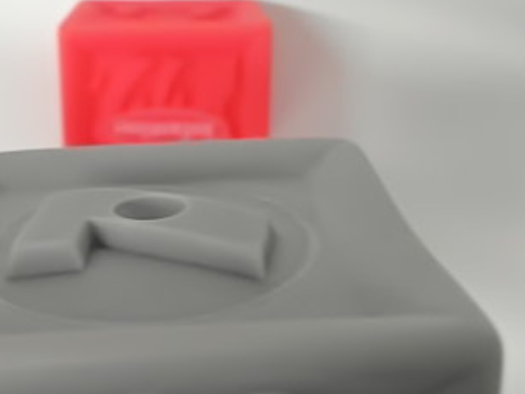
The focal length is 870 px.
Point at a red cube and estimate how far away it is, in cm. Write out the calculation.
Location: (154, 69)
Edges: (62, 72), (269, 69)
Size in pixels = √((269 − 62)² + (72 − 69)²) = 207 px
Physical size ≈ 5.2 cm
Distance from the camera = focal length × physical size ÷ size in pixels = 870 × 5.2 ÷ 207 = 21.9 cm
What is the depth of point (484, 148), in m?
0.28
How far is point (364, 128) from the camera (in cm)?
27.6
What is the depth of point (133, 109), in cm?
22.0
